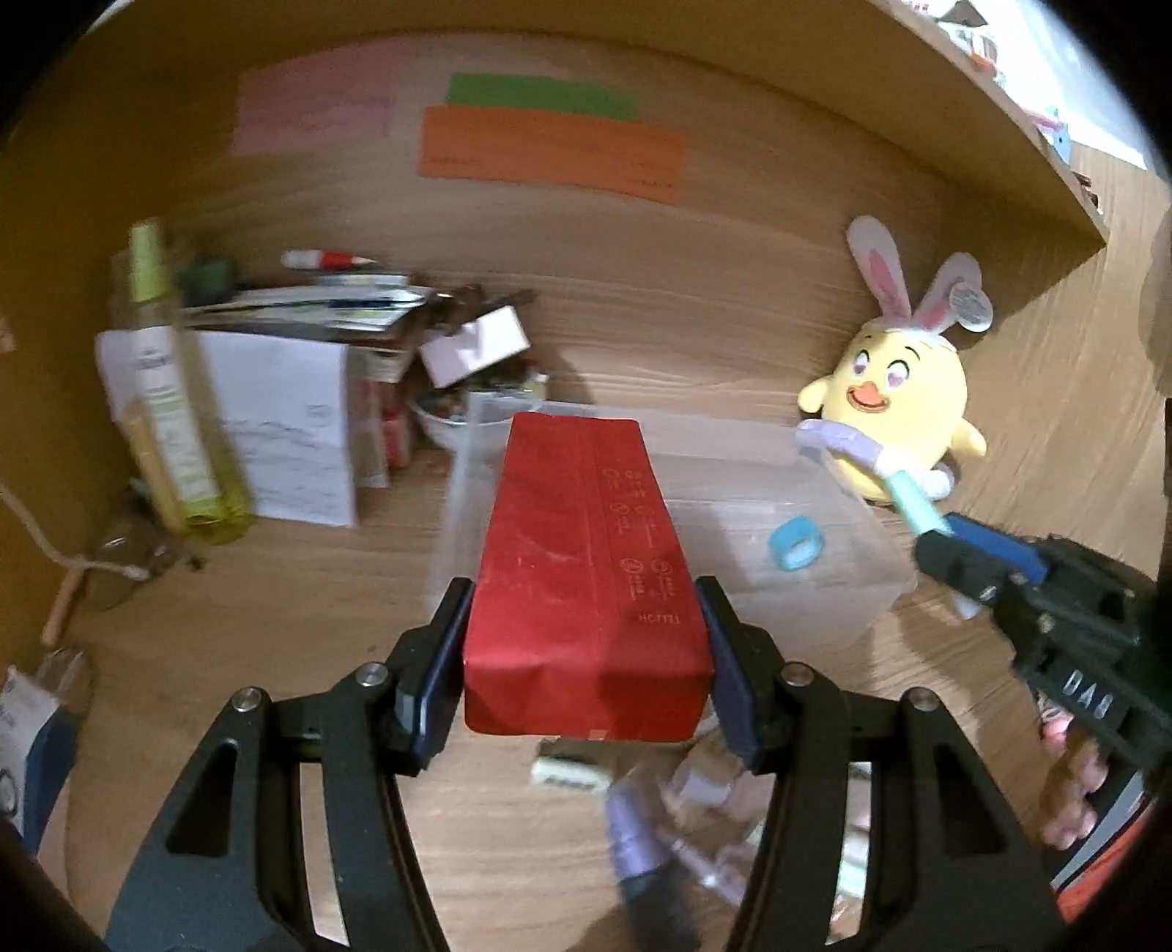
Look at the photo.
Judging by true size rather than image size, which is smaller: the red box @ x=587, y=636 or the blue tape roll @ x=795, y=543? the blue tape roll
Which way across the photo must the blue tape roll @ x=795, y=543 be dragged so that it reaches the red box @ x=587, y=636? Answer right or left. left
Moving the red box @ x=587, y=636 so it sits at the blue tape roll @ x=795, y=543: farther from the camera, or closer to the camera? farther
